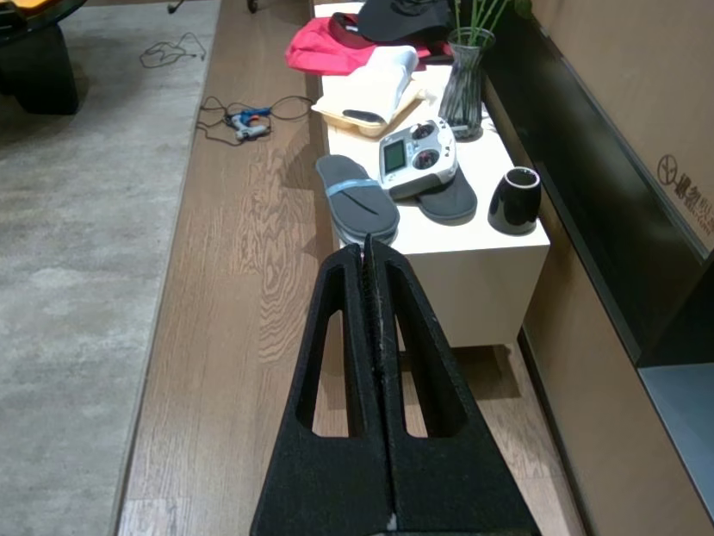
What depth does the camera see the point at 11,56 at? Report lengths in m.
about 1.881 m
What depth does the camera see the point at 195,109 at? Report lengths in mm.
about 2089 mm
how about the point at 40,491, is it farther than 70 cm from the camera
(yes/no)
yes
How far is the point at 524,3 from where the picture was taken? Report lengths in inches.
about 44.4 in
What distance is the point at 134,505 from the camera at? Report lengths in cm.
about 106.1 cm
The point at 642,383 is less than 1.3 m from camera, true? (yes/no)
yes
